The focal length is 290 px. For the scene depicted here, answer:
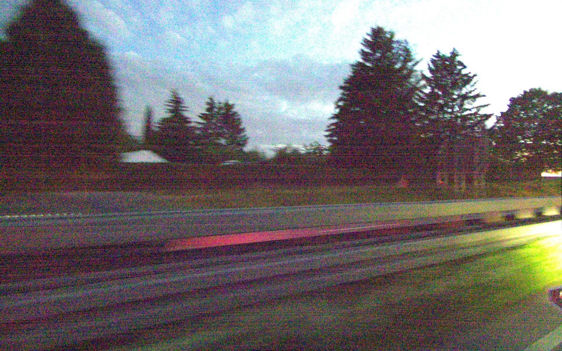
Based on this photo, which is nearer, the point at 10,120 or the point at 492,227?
the point at 492,227

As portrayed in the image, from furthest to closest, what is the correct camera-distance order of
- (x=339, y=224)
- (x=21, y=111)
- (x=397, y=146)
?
(x=397, y=146) → (x=21, y=111) → (x=339, y=224)

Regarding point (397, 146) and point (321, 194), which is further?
point (397, 146)

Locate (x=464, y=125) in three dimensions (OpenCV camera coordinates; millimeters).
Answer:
(23559, -6601, 37538)

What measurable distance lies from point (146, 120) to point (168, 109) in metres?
3.72

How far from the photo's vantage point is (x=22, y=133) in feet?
49.0

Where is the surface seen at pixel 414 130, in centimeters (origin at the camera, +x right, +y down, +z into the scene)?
(1348, -467, 2955)

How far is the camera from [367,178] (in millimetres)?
31221

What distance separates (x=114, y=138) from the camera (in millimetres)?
17976

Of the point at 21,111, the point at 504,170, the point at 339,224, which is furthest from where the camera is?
the point at 504,170

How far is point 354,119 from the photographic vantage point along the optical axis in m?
33.2

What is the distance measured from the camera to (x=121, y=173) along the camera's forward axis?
18.6 metres

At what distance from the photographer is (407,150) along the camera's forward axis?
30.5 meters

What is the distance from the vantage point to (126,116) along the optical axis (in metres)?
18.8

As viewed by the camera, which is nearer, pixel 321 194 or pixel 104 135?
pixel 104 135

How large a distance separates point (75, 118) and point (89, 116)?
2.07 feet

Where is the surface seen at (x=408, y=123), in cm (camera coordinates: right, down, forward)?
(1417, -588, 3269)

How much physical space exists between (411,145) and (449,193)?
5702mm

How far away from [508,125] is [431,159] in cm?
1210

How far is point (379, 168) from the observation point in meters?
32.1

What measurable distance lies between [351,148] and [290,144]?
656 cm

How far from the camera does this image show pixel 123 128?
18.9 metres

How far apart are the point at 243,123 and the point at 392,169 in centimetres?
3062
